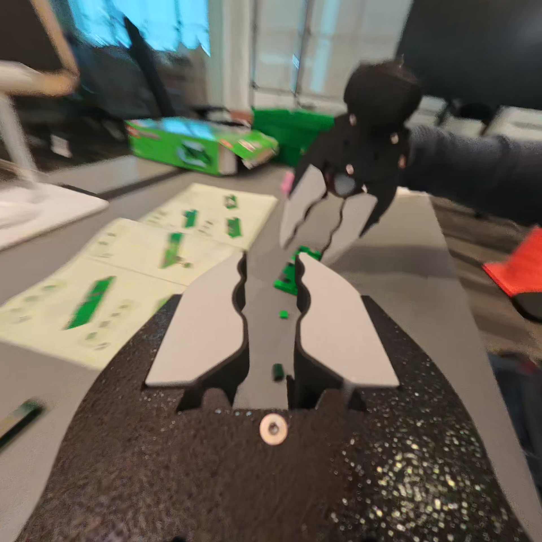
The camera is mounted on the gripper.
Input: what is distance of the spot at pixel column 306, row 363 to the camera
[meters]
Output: Approx. 0.071 m.
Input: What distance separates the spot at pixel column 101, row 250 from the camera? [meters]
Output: Approx. 0.273 m.
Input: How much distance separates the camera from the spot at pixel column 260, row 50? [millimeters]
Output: Approx. 3530 mm.
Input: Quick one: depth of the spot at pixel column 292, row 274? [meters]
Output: Approx. 0.286 m.
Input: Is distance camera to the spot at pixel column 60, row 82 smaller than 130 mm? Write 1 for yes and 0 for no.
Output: 0
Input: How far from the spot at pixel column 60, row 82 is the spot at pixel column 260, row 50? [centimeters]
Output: Approx. 451.3 cm.
